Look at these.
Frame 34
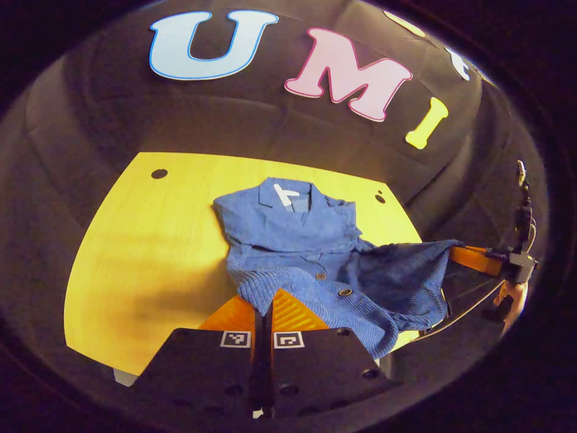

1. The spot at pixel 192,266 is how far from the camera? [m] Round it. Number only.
0.34
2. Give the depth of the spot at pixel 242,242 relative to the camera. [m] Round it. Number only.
0.39
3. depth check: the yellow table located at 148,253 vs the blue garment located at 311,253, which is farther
blue garment
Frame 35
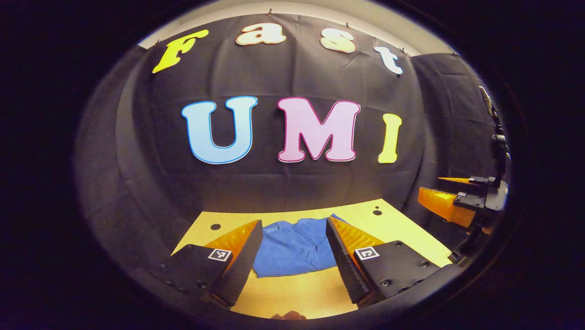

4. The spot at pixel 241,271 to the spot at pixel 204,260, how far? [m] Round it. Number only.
0.03
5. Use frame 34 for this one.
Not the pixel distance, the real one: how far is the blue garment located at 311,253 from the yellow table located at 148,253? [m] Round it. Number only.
0.36
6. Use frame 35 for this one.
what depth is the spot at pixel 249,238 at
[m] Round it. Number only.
0.10
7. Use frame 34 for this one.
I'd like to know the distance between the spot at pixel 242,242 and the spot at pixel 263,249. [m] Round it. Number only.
0.05
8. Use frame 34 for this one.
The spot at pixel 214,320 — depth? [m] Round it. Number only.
0.09
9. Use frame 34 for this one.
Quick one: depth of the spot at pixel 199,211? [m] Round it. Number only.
0.43
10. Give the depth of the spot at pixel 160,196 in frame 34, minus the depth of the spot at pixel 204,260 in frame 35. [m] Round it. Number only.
0.37
